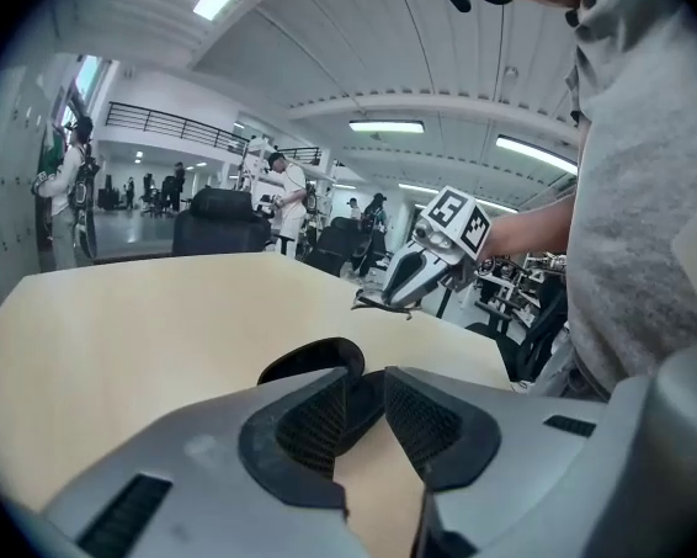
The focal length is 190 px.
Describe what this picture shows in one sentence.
A gripper with dark textured jaws holds a black object over a pale wooden table, while a person in grey beside it works a second gripper with black-and-white markers, and other people stand around a large white room behind.

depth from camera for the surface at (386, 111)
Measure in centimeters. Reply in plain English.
Roughly 217.0 cm from the viewpoint.

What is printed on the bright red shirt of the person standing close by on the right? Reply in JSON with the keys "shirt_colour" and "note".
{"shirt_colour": "grey", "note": "The shirt of the person close by on the right is grey, not bright red, and no print can be seen on it."}

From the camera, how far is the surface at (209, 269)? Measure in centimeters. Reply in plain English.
I'd say 53.8 cm.

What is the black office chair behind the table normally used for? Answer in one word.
Sitting

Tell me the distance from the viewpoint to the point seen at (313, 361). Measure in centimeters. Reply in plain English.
Approximately 25.3 cm.

